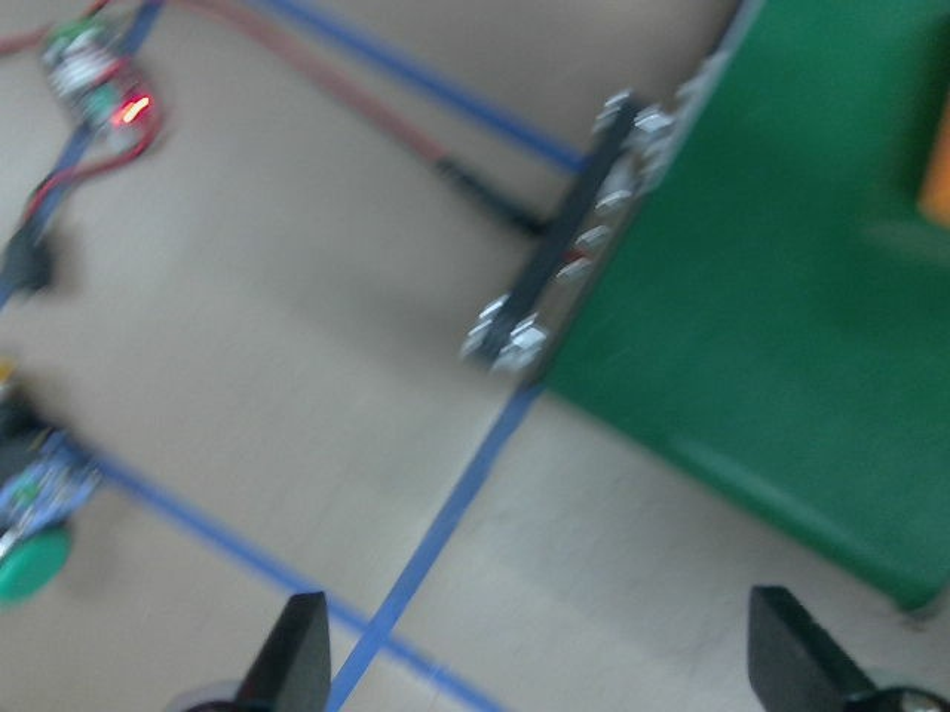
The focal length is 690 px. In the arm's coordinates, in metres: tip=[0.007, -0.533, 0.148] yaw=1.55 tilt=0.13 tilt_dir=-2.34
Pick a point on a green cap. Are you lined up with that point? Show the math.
Green cap: pixel (31, 564)
Going straight down, the gripper lands at: (539, 478)
Gap right in the image ≈ -0.239 m
Gap up in the image ≈ -0.042 m
Image right, in the arm's axes = (cos(yaw), sin(yaw)) = (cos(1.55), sin(1.55)) = (0.021, 1.000)
Image up, in the arm's axes = (-sin(yaw), cos(yaw)) = (-1.000, 0.021)
Move = gap right · image right + gap up · image up = -0.239 · (0.021, 1.000) + (-0.042) · (-1.000, 0.021) = (0.037, -0.240) m
Target = tip + move = (0.007, -0.533) + (0.037, -0.240) = (0.044, -0.773) m
Length of the move = √(0.037² + (-0.240)²) = 0.243 m
Lined up (within 0.02 m)? 0.243 ≥ 0.02, so no
